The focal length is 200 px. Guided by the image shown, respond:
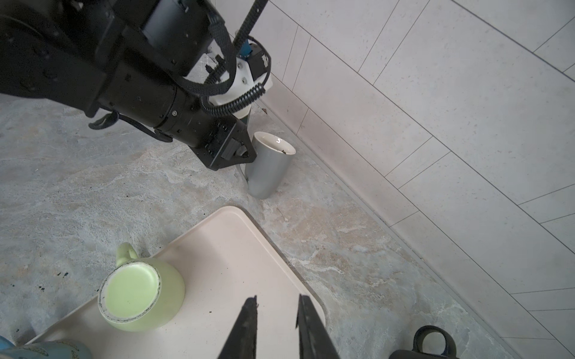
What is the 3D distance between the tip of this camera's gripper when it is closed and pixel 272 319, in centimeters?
27.3

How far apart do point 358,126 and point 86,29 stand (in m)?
0.432

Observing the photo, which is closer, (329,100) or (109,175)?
(109,175)

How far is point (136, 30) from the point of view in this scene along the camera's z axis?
149mm

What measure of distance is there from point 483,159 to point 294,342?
0.409m

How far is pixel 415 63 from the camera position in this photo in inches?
12.69

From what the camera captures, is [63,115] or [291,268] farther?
[63,115]

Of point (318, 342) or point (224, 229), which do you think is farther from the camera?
point (224, 229)

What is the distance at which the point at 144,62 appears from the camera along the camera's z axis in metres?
0.168

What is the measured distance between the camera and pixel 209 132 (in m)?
0.241

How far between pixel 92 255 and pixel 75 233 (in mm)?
45

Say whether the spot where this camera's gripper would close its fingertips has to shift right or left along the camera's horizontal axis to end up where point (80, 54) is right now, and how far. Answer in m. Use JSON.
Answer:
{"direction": "left", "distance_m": 0.127}

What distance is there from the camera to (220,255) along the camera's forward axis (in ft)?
1.158

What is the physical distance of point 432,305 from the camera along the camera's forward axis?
0.418m

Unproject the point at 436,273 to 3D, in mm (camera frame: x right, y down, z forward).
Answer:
(380, 177, 478)

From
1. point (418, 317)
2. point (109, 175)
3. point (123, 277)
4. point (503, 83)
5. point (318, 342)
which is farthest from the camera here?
point (418, 317)

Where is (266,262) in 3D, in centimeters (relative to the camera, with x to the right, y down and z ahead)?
(-2.0, 11.8, 36.7)

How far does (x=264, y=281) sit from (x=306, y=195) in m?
0.199

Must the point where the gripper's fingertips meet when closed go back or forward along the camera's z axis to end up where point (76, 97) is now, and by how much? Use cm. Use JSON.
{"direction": "forward", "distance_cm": 5.0}

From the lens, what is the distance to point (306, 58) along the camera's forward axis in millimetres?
444

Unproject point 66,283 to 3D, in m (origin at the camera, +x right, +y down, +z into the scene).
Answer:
(-0.300, 0.118, 0.286)

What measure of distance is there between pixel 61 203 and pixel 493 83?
0.671 m

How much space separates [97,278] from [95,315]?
48mm

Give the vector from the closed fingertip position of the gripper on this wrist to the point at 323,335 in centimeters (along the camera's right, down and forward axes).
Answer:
(1.7, -0.5, -2.6)

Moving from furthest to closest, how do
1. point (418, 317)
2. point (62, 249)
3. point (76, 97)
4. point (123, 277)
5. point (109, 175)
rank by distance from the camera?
point (418, 317), point (109, 175), point (62, 249), point (123, 277), point (76, 97)

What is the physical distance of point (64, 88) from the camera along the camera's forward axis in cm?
13.6

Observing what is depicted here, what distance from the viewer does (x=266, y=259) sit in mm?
370
